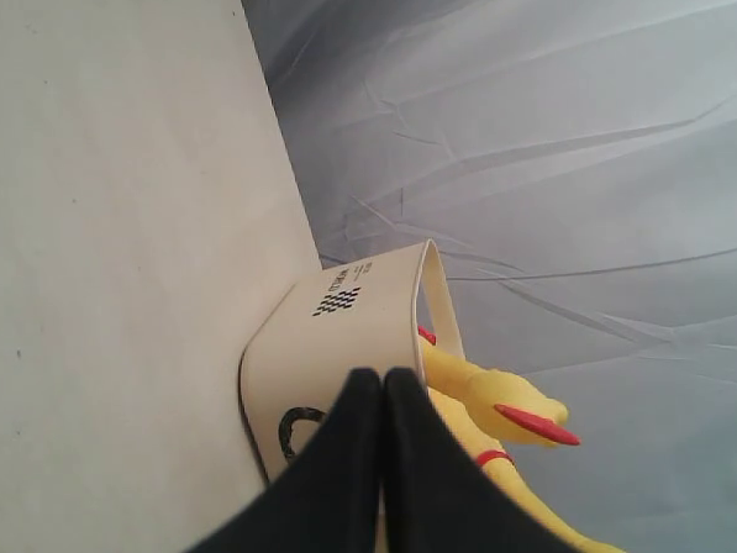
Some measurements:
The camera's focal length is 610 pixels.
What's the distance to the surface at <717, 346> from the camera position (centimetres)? 78.5
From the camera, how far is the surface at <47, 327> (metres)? 0.297
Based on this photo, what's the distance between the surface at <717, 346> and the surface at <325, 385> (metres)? 0.592
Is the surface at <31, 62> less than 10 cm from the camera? No.
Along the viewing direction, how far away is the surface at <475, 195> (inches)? 31.5
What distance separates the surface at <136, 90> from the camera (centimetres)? 40.8
